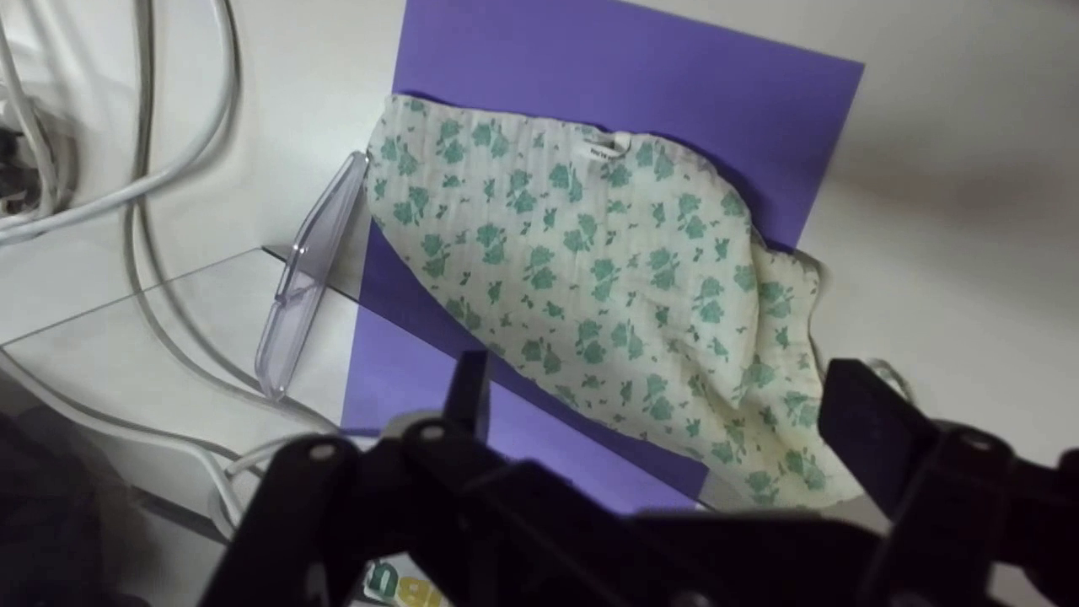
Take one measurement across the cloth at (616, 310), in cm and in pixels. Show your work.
True size ≈ 17.0 cm
Edges: (568, 405), (697, 154)
Size in pixels = √((697 − 568)² + (405 − 154)²) = 282 px
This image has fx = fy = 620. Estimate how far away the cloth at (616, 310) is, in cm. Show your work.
Depth = focal length × true size ÷ size in pixels = 620 × 17.0 ÷ 282 = 37.4 cm
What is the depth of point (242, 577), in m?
0.080
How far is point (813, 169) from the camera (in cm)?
35.0
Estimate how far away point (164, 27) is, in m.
0.396
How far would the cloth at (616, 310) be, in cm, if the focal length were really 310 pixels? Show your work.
Depth = focal length × true size ÷ size in pixels = 310 × 17.0 ÷ 282 = 18.7 cm
